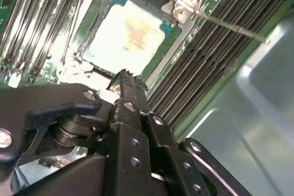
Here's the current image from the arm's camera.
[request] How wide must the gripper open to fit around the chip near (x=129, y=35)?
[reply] about 0.044m
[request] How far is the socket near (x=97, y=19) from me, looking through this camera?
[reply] about 0.184m
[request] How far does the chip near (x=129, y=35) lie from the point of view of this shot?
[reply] about 0.184m
